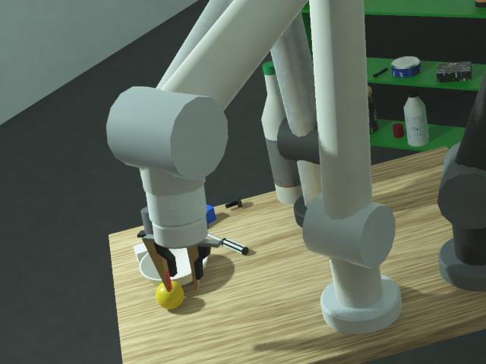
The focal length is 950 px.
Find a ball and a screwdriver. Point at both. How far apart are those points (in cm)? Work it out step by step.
Ball: at (169, 297), depth ≈ 170.1 cm
Screwdriver: at (231, 245), depth ≈ 185.3 cm
Offset in the image plane ≈ 13.8 cm
Depth offset = 185.3 - 170.1 = 15.2 cm
Straight-line distance = √(offset in the image plane² + depth offset²) = √(13.8² + 15.2²) = 20.5 cm
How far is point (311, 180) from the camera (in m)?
1.832
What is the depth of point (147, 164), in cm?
116.3
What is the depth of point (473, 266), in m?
1.608
